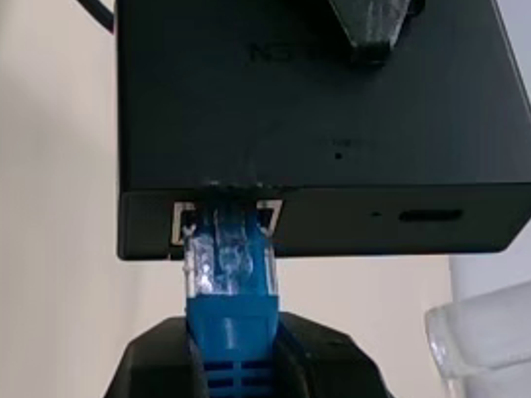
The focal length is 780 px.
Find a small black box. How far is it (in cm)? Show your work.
Location: (412, 153)
Endpoints: (119, 102), (526, 98)
Span in the image = sqrt((526 - 119)^2 + (102 - 98)^2) = 407 px
Real span ≈ 5.6 cm
Depth = focal length * real span / span in the image = 780 * 5.6 / 407 = 10.7 cm
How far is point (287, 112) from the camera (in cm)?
10.4
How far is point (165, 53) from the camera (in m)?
0.11
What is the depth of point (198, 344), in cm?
9.0
